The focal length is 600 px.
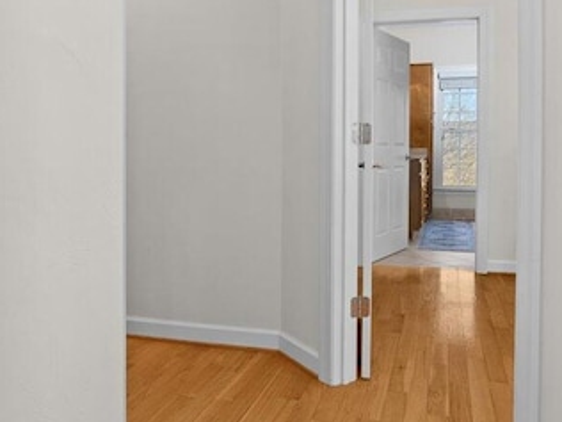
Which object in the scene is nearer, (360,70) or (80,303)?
(80,303)

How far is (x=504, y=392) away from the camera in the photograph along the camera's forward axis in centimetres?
248

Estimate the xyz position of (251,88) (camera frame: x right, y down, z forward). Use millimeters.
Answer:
(-145, -606, 2881)

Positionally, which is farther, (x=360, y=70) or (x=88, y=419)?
(x=360, y=70)

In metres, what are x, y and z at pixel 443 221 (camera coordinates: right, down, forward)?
(2.35, 0.13, 8.71)

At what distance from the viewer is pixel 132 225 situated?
3.15 meters

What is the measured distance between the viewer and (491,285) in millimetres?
4463

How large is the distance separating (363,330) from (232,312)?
0.73m

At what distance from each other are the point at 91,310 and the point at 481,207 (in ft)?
13.6

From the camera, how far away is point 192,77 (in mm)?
2978

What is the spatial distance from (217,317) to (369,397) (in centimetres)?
93

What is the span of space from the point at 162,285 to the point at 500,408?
168 centimetres

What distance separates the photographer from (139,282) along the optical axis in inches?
125

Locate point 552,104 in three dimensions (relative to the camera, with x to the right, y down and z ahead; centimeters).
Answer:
(69, -28, 151)

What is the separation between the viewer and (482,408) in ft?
7.65

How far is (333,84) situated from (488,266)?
2.93 meters

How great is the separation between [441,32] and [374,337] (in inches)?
260

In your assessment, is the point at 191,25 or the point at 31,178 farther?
the point at 191,25

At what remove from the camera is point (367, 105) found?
2534mm

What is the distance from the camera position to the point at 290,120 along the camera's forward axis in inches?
110

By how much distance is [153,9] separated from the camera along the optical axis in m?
2.99

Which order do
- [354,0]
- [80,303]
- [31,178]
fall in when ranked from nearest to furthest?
1. [31,178]
2. [80,303]
3. [354,0]

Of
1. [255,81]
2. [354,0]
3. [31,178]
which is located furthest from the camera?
[255,81]
